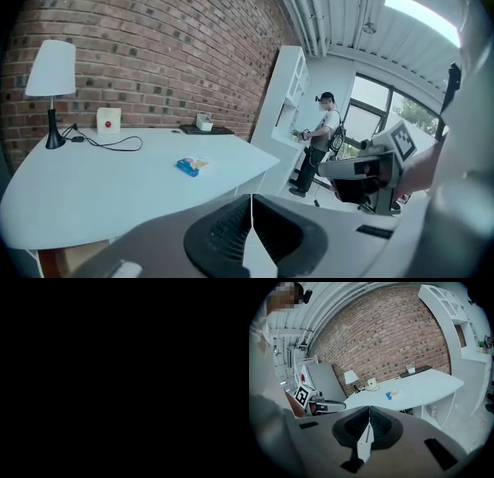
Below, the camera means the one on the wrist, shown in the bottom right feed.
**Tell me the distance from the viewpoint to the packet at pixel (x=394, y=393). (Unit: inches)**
17.1

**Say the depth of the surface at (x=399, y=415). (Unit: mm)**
62

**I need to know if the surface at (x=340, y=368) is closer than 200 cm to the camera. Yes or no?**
yes

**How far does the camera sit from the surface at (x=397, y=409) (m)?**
0.304

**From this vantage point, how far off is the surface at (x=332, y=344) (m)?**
1.023

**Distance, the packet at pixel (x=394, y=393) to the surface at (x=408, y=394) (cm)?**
10.8

